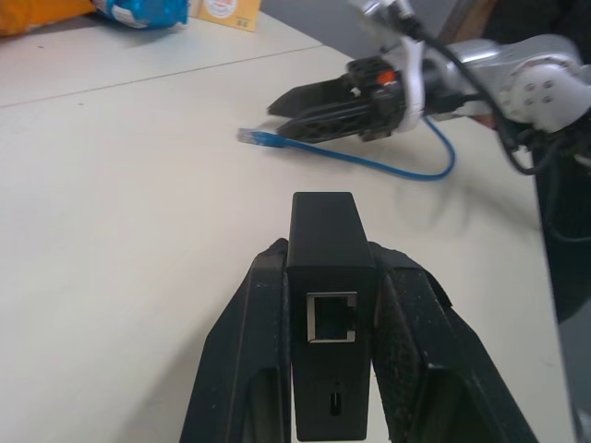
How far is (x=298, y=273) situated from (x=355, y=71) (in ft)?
0.815

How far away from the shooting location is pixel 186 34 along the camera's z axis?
1.444 feet

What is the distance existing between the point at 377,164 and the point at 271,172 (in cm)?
11.8

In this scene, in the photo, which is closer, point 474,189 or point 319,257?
point 319,257

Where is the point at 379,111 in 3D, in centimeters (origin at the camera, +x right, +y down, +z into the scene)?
(6.2, -8.3, 26.9)

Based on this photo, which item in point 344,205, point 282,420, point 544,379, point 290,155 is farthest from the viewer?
point 290,155

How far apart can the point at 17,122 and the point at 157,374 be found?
0.188m

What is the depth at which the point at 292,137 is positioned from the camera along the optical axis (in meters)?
0.300

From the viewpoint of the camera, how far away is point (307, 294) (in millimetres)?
75

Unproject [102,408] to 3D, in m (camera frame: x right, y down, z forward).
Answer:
(-0.071, 0.069, 0.133)

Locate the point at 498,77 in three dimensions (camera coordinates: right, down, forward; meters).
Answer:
(0.154, -0.111, 0.275)

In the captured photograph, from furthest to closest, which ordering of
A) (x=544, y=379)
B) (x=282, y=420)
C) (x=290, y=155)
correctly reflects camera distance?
(x=290, y=155) → (x=544, y=379) → (x=282, y=420)

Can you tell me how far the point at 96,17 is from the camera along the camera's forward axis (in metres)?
0.377

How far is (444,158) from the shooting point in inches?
16.01

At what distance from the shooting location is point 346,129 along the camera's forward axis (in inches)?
11.32

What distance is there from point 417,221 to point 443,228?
2.6cm

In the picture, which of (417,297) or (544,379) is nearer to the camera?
(417,297)

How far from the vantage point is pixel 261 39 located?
538mm

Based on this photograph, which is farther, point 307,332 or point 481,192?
point 481,192

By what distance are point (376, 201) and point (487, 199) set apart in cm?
15.3

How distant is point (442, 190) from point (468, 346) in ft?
1.037

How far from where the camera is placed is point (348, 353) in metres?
0.080

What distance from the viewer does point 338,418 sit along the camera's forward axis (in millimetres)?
85
